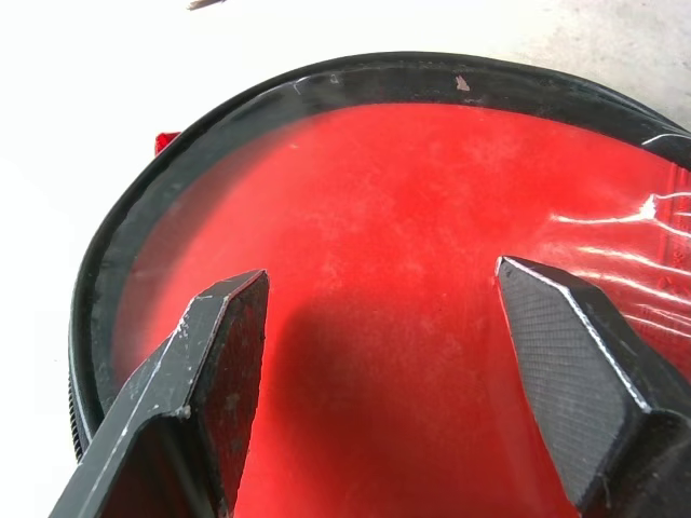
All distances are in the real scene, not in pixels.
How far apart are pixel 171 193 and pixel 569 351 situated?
119mm

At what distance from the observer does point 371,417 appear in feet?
0.326

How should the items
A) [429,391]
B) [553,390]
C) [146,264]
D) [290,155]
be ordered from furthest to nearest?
1. [290,155]
2. [146,264]
3. [429,391]
4. [553,390]

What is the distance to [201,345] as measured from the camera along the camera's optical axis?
64mm

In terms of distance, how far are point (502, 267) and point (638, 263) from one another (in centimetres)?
4.6

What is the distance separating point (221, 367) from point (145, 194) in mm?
87

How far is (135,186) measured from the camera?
131 mm

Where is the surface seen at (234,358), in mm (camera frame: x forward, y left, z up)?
(72, 19, -17)

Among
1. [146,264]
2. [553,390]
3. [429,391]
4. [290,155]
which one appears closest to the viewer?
[553,390]

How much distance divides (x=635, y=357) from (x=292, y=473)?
0.071 metres

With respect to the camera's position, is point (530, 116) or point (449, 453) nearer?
point (449, 453)

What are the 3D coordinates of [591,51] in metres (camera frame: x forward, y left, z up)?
(0.184, -0.107, 0.091)

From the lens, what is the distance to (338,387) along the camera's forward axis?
10.3 centimetres

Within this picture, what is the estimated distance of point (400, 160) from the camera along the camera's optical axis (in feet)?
0.470

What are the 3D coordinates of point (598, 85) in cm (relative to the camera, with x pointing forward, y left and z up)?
(14.7, -8.8, 6.1)

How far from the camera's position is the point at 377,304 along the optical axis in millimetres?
113

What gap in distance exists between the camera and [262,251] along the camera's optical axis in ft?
0.407

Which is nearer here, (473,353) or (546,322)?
(546,322)

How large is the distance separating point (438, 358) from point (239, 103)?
4.37 inches

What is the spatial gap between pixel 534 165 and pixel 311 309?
0.284 feet

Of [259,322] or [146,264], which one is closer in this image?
[259,322]

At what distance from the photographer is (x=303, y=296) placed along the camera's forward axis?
0.380 feet

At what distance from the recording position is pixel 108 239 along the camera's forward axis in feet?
0.404
